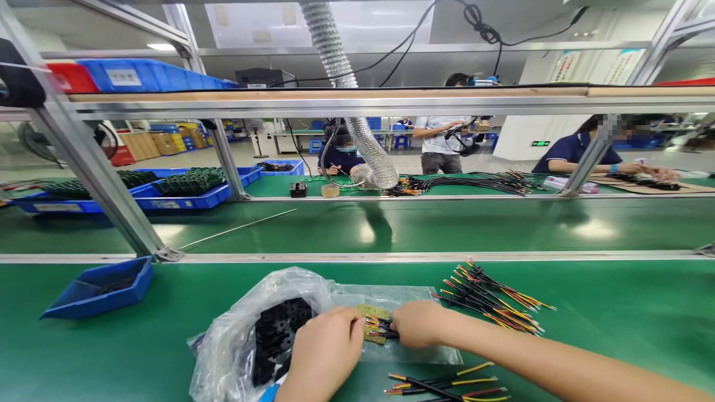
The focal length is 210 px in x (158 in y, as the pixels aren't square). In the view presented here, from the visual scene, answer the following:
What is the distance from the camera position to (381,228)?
0.838 metres

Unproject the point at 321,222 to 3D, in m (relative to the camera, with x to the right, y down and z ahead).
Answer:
(-0.136, 0.106, 0.797)

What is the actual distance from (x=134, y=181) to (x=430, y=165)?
1.999m

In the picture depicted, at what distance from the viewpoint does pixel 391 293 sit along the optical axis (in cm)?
47.8

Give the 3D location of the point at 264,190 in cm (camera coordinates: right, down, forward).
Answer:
(-55.3, -8.8, 124.3)

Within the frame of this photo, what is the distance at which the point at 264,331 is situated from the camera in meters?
0.386

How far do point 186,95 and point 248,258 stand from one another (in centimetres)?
51.1

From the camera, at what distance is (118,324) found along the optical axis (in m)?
0.454

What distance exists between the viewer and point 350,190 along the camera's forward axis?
3.445 ft

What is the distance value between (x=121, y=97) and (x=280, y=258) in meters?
0.555

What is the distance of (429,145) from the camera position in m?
1.783

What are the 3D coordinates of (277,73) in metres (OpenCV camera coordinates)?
(-0.209, -0.444, 0.511)

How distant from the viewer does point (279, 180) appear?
4.387ft

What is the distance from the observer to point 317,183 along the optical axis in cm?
125.6

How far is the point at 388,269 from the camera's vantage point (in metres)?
0.547
